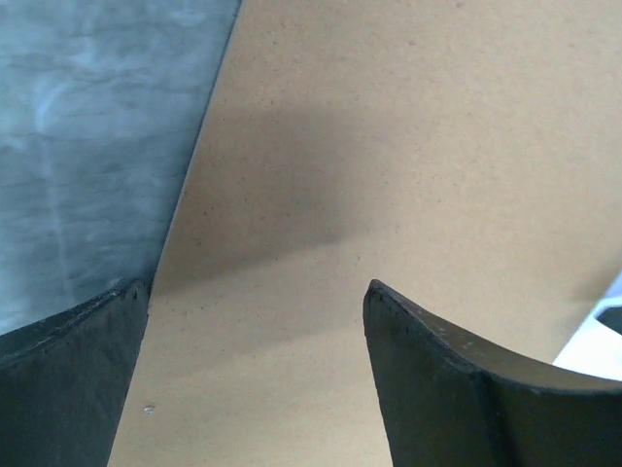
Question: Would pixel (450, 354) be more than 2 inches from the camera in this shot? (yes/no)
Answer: yes

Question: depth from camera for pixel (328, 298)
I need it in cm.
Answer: 19.3 centimetres

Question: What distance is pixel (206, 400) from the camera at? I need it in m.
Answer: 0.186 metres

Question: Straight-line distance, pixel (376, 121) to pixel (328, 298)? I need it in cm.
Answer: 8.0 centimetres

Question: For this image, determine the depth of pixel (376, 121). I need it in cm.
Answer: 16.2 centimetres

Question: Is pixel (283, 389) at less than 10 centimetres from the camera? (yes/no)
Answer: no

